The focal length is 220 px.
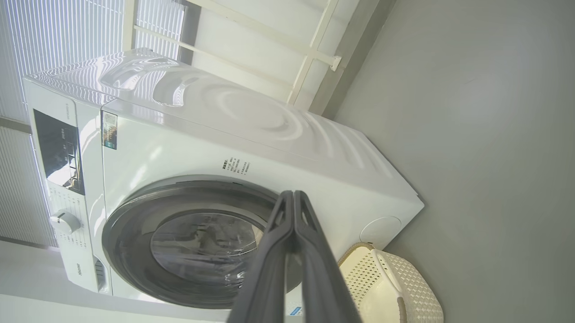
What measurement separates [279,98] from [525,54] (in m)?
1.070

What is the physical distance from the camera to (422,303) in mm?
415

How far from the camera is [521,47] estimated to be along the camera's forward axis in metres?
0.422

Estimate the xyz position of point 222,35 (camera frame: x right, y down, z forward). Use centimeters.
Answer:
(-32.7, -74.7, 114.0)

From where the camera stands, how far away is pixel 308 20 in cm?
113.0

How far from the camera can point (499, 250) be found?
0.380 meters

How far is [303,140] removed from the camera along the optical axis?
1.851ft

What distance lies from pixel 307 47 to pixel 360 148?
73.5 cm

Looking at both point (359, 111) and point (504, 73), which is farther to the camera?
point (359, 111)

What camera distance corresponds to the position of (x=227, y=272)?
2.159 feet

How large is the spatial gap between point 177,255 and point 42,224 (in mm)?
1894

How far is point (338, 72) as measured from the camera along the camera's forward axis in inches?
44.50

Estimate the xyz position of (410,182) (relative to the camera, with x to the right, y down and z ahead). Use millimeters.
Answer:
(355, 10, 619)

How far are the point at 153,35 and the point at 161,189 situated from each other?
1.112 metres

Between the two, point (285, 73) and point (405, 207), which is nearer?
point (405, 207)

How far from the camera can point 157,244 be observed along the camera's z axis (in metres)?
0.521

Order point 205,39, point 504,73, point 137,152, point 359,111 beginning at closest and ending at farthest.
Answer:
point 137,152 < point 504,73 < point 359,111 < point 205,39

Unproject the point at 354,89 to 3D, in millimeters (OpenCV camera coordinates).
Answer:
(337, -433, 1070)

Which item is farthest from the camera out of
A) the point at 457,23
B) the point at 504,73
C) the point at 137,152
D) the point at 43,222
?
the point at 43,222

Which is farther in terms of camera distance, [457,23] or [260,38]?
[260,38]

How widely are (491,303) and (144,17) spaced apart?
162.2cm

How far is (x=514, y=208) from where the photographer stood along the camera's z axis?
14.80 inches
